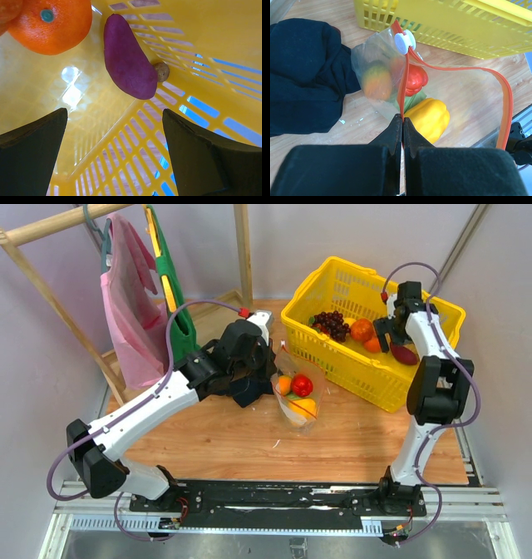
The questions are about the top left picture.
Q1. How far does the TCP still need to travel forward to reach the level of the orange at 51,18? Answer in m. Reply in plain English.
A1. Roughly 0.047 meters.

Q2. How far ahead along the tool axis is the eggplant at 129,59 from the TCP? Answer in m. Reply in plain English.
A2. Roughly 0.062 meters ahead of the tips.

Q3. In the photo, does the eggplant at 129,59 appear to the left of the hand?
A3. No

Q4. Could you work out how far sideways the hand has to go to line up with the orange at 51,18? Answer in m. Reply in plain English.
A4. About 0.049 meters left.

